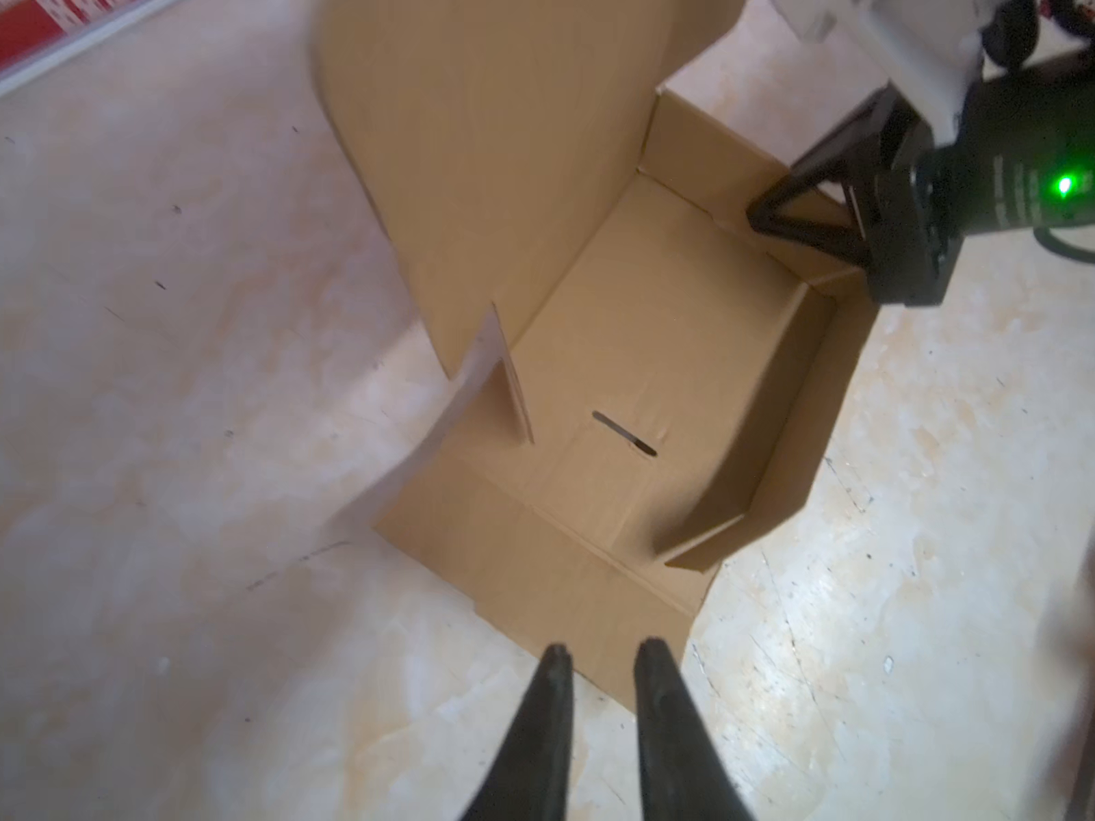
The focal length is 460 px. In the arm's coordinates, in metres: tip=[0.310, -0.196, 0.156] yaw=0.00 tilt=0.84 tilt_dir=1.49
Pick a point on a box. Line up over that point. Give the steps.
Box: pixel (716, 297)
Spot straight below the gripper: (574, 630)
Gap right in the picture ≈ 0.082 m
Gap up in the picture ≈ 0.169 m
Picture right, in the arm's axes = (cos(yaw), sin(yaw)) = (cos(0.00), sin(0.00)) = (1.000, 0.000)
Picture up, in the arm's axes = (-sin(yaw), cos(yaw)) = (0.000, 1.000)
Move = gap right × picture right + gap up × picture up = 0.082 × (1.000, 0.000) + 0.169 × (0.000, 1.000) = (0.082, 0.169) m
Goal = tip + move = (0.310, -0.196) + (0.082, 0.169) = (0.392, -0.027) m
Length of the move = √(0.082² + 0.169²) = 0.188 m
Lined up to begin with (within 0.02 m)? 0.188 ≥ 0.02, so no
